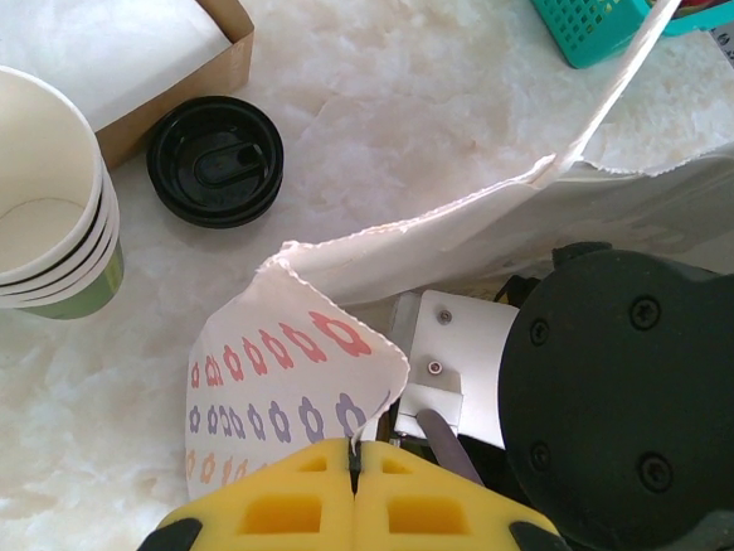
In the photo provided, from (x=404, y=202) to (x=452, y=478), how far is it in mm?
345

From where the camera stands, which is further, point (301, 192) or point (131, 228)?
point (301, 192)

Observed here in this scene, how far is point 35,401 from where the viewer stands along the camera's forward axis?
293mm

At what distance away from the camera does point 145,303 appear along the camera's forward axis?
327 millimetres

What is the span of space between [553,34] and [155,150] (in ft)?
1.316

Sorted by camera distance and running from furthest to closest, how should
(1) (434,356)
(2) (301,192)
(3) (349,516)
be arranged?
(2) (301,192) > (1) (434,356) > (3) (349,516)

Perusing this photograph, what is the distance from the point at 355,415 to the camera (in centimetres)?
11.2

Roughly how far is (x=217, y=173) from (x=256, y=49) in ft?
0.416

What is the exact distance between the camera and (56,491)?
285mm

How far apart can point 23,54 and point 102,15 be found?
5.8 cm

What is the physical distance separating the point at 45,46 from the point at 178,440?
0.272 metres

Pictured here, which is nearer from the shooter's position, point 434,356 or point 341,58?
point 434,356

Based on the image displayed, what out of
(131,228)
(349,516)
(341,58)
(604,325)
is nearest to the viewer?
(349,516)

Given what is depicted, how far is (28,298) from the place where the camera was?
7.95 inches

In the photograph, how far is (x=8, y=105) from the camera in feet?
0.654

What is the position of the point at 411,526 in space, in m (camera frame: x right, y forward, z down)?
(0.007, 0.073, 0.037)

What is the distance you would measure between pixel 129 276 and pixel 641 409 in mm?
322

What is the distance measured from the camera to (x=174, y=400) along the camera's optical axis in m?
0.318

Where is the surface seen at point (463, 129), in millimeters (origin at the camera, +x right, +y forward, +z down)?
(86, 446, -130)

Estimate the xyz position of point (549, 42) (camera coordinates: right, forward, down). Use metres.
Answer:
(0.184, 0.506, -0.234)

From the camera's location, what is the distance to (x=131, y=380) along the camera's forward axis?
313mm

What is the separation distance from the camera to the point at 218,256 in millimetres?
351

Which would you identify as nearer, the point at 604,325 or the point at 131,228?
the point at 604,325
